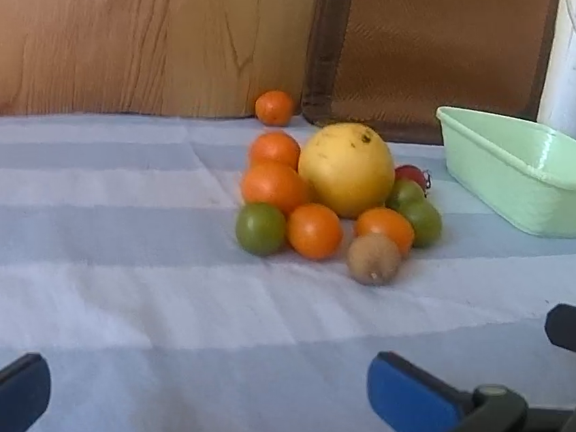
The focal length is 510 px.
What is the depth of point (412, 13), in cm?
51.5
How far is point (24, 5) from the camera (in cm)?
42.8
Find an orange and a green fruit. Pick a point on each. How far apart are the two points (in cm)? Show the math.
Orange: at (314, 231), depth ≈ 27.2 cm
Green fruit: at (261, 225), depth ≈ 27.0 cm
Gap in the image plane ≈ 2.9 cm
Depth gap = 27.2 - 27.0 = 0.2 cm
Straight-line distance = √(gap in the image plane² + depth gap²) = √(2.9² + 0.2²) = 2.9 cm
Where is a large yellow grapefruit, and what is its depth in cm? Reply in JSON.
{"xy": [348, 167], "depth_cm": 30.3}
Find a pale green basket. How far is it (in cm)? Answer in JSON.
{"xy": [545, 182], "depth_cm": 29.9}
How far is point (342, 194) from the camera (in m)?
0.31
